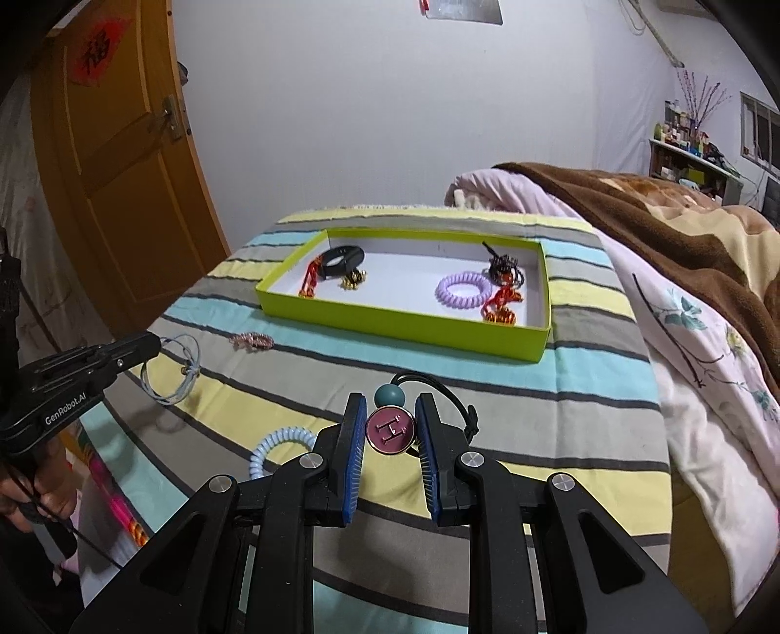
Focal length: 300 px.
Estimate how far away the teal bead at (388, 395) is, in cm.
13.0
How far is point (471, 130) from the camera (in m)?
1.16
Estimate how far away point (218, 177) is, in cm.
110.9
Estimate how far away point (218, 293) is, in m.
0.36
